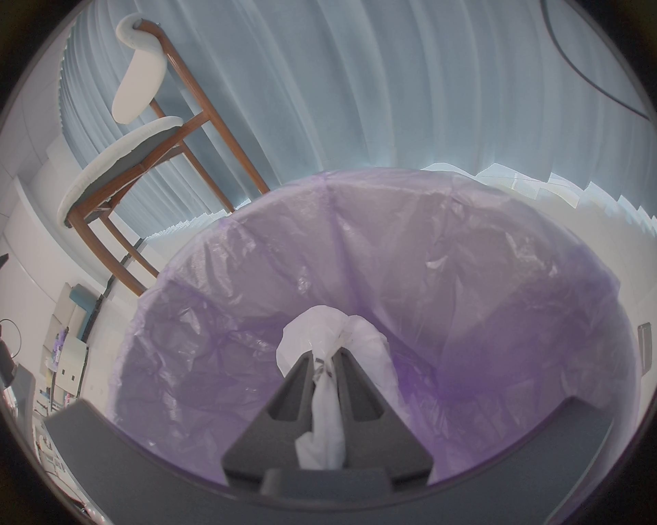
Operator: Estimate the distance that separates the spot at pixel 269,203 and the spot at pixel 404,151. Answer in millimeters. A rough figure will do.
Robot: 449 millimeters
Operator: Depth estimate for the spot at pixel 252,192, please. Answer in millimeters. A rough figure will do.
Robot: 660 millimeters
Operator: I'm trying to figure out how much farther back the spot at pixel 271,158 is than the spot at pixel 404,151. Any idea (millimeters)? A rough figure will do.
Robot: 120 millimeters
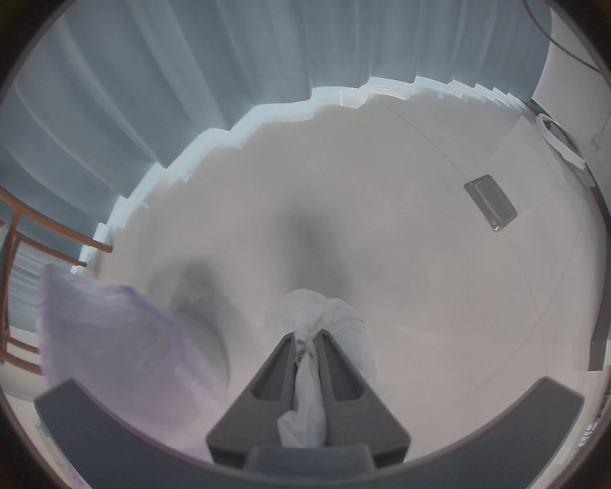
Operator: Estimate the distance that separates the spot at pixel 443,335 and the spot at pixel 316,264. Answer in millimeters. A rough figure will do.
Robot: 225 millimeters
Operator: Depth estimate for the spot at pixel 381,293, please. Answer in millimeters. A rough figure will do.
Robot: 231 millimeters
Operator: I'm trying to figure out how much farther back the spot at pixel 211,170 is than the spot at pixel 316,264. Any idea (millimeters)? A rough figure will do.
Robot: 135 millimeters
